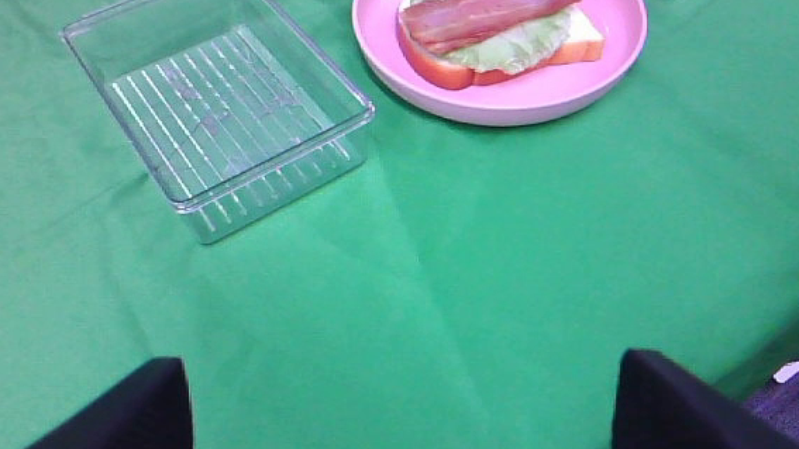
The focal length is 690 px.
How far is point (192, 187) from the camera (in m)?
0.449
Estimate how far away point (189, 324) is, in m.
0.393
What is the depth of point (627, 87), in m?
0.498
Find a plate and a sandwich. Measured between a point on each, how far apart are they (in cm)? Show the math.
Plate: at (551, 92), depth: about 49.0 cm
Sandwich: at (489, 24), depth: about 49.2 cm
Gap across the image: about 6.5 cm
Depth gap = 49.2 - 49.0 = 0.2 cm
Straight-line distance = sqrt(gap across the image^2 + depth gap^2) = sqrt(6.5^2 + 0.2^2) = 6.5 cm
